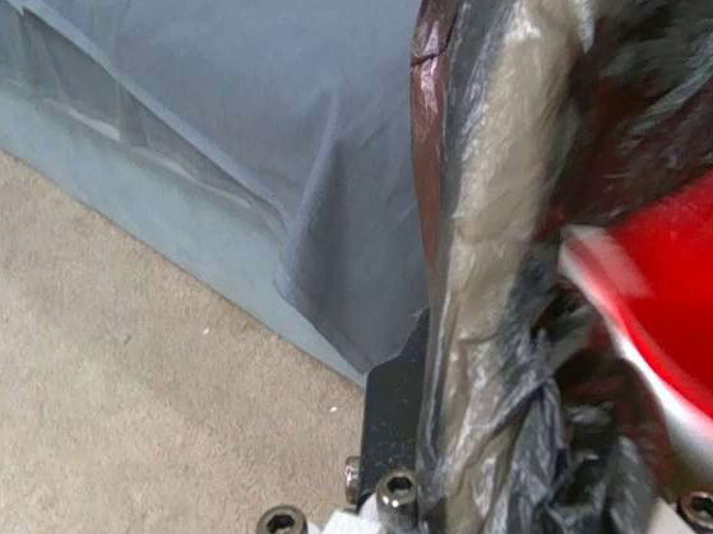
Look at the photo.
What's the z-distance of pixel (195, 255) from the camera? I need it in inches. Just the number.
27.4
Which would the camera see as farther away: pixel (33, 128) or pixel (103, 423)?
pixel (33, 128)
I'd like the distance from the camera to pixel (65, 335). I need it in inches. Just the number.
30.4
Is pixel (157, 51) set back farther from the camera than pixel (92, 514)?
no
